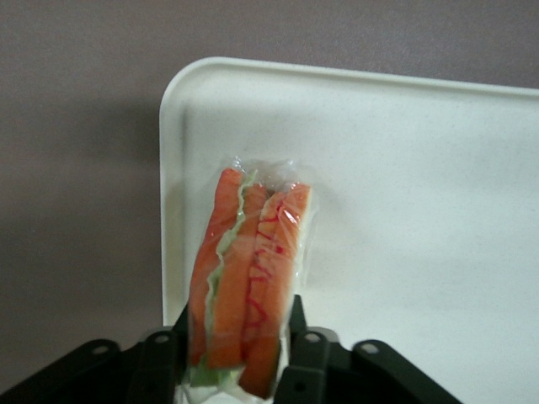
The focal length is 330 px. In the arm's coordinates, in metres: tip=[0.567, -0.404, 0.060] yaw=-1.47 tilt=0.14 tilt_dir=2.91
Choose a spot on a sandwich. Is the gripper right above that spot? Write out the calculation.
Sandwich: pixel (253, 262)
Spot straight below the gripper: (247, 310)
Gap right in the image ≈ 0.006 m
Gap up in the image ≈ 0.035 m
Image right, in the arm's axes = (cos(yaw), sin(yaw)) = (cos(-1.47), sin(-1.47)) = (0.101, -0.995)
Image up, in the arm's axes = (-sin(yaw), cos(yaw)) = (0.995, 0.101)
Move = gap right × image right + gap up × image up = 0.006 × (0.101, -0.995) + 0.035 × (0.995, 0.101) = (0.035, -0.002) m
Goal = tip + move = (0.567, -0.404) + (0.035, -0.002) = (0.602, -0.406) m
Length of the move = √(0.035² + (-0.002)²) = 0.035 m
Lined up (within 0.02 m)? 0.035 ≥ 0.02, so no
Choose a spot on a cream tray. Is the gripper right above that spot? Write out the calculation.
Cream tray: pixel (404, 168)
Spot straight below the gripper: (247, 310)
Gap right in the image ≈ 0.090 m
Gap up in the image ≈ 0.062 m
Image right, in the arm's axes = (cos(yaw), sin(yaw)) = (cos(-1.47), sin(-1.47)) = (0.101, -0.995)
Image up, in the arm's axes = (-sin(yaw), cos(yaw)) = (0.995, 0.101)
Move = gap right × image right + gap up × image up = 0.090 × (0.101, -0.995) + 0.062 × (0.995, 0.101) = (0.071, -0.083) m
Goal = tip + move = (0.567, -0.404) + (0.071, -0.083) = (0.638, -0.487) m
Length of the move = √(0.071² + (-0.083)²) = 0.109 m
Lined up (within 0.02 m)? 0.109 ≥ 0.02, so no
